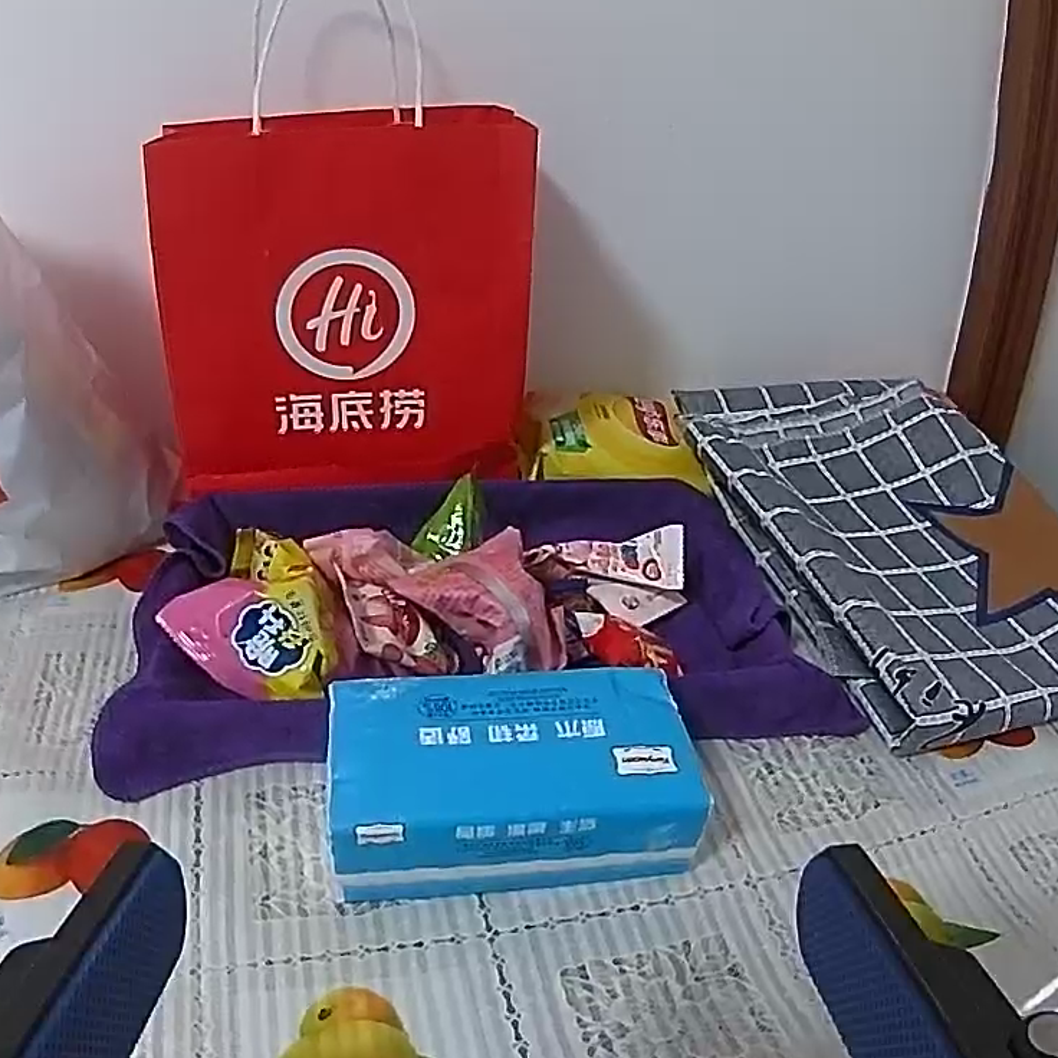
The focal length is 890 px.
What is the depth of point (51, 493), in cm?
48.6
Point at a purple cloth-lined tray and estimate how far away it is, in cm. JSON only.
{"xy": [167, 730], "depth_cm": 39.6}
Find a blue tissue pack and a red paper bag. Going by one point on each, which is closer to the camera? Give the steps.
Blue tissue pack: pixel (463, 782), depth: about 34.3 cm
Red paper bag: pixel (344, 263), depth: about 48.1 cm
Comparison: 34.3 < 48.1
Answer: blue tissue pack
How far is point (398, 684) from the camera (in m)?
0.384
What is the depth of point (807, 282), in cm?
67.4
